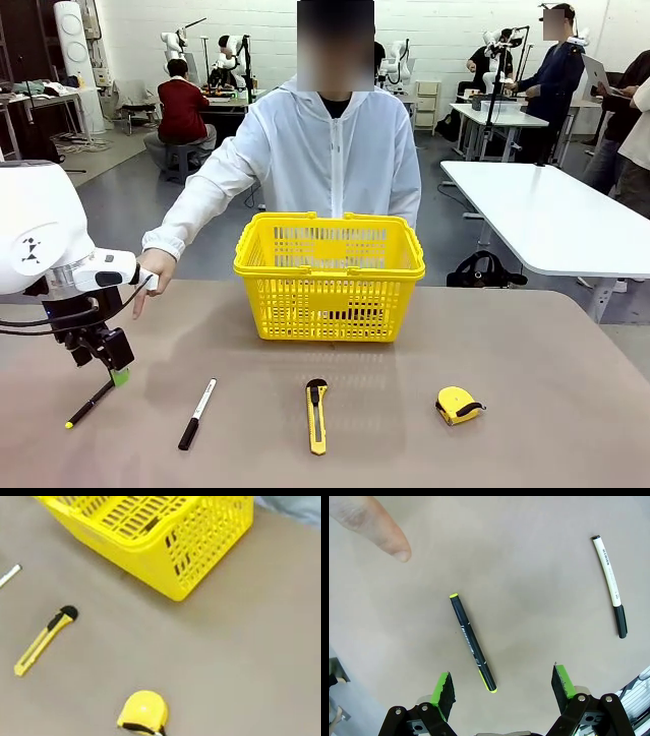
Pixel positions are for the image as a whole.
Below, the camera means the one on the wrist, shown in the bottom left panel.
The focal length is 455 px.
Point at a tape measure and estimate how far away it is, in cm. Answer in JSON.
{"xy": [143, 715], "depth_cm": 58.5}
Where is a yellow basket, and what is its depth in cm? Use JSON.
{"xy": [200, 542], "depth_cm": 61.7}
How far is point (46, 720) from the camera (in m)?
0.652
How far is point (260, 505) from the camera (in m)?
0.748
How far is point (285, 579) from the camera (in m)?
0.660
